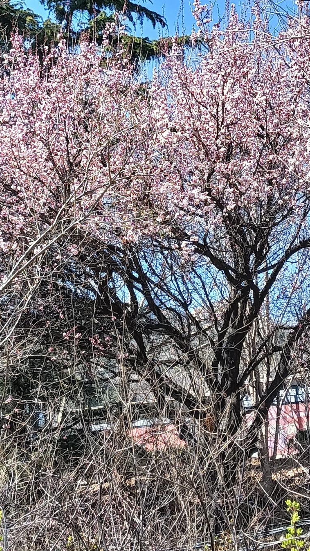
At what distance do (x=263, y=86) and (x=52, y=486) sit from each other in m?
5.49

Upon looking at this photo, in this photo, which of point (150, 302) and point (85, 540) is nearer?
point (85, 540)

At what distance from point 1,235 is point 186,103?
298 cm

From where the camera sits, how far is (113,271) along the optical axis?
8792 mm

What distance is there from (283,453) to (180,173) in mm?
3463

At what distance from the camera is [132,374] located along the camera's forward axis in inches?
285

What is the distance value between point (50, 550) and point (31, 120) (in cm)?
658

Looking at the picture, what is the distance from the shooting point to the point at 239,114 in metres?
8.29

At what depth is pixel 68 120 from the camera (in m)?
8.96

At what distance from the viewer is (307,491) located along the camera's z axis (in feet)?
21.4

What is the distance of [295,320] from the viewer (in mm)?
8670

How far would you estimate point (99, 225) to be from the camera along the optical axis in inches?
327

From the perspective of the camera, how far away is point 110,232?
865 centimetres

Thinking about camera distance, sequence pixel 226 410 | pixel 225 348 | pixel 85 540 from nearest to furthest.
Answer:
pixel 85 540 < pixel 226 410 < pixel 225 348

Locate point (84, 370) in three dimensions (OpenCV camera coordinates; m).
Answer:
(-0.91, 1.21, 8.93)

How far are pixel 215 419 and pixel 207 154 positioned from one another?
129 inches

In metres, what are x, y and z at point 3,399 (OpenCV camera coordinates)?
(-1.73, 1.40, 7.93)

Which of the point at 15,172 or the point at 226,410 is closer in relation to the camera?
the point at 226,410

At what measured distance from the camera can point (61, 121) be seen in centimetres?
905

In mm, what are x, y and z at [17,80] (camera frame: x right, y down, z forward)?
(-2067, -2916, 9979)

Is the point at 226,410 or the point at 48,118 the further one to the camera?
the point at 48,118

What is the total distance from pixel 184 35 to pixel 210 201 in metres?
2.51

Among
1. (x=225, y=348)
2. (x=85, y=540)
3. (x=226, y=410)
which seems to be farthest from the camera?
(x=225, y=348)
